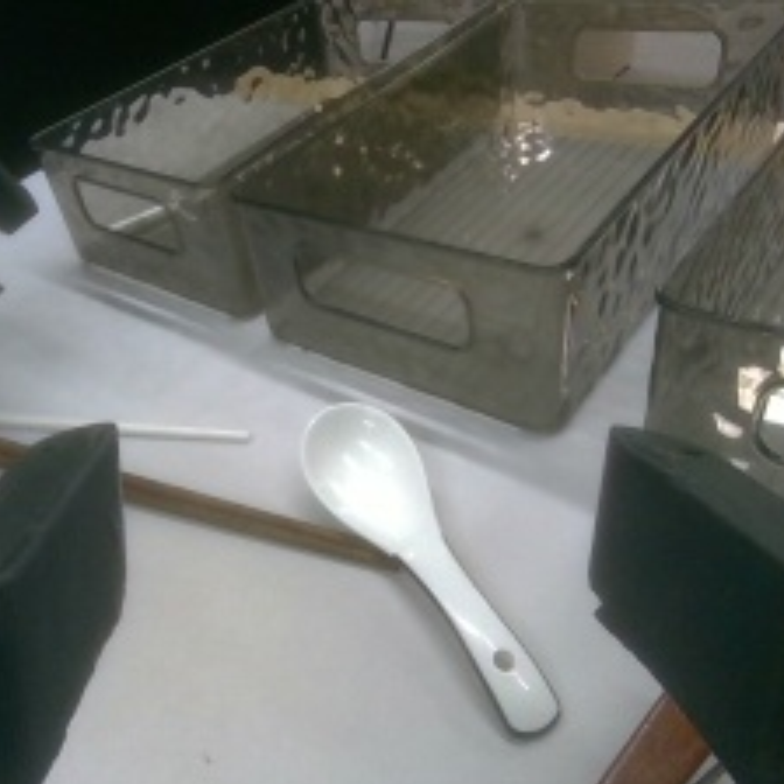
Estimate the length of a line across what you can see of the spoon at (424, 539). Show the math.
Real span ≈ 12.8 cm
Edge pixels: (320, 414), (555, 696)
Span in pixels = √((555 − 320)² + (696 − 414)²) = 367 px
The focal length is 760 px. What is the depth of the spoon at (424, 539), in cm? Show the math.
Distance = focal length × real span / span in pixels = 760 × 12.8 / 367 = 26.5 cm
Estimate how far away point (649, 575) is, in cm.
8.9
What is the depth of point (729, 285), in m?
0.278
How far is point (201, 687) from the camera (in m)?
0.244
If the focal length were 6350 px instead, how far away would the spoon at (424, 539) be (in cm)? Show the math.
Distance = focal length × real span / span in pixels = 6350 × 12.8 / 367 = 221.5 cm
